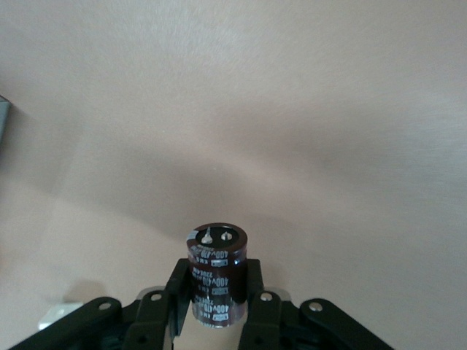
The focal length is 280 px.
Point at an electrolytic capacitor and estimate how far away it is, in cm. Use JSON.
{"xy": [216, 273], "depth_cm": 12.8}
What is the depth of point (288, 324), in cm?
10.7
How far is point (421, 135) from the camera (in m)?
0.160
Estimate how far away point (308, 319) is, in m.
0.104
